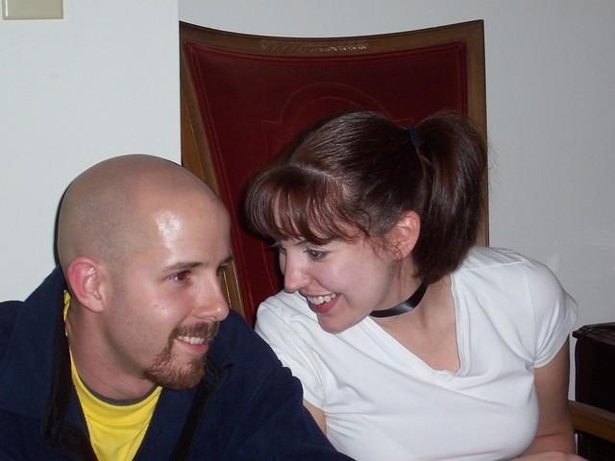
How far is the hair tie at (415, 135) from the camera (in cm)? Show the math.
Endpoints: (410, 126), (419, 148)
Real size: about 2.8 cm
Size in pixels = sqrt((419 - 410)^2 + (148 - 126)^2) = 24 px
Focal length: about 1260 px
Depth = focal length * real size / size in pixels = 1260 * 2.8 / 24 = 147.0 cm
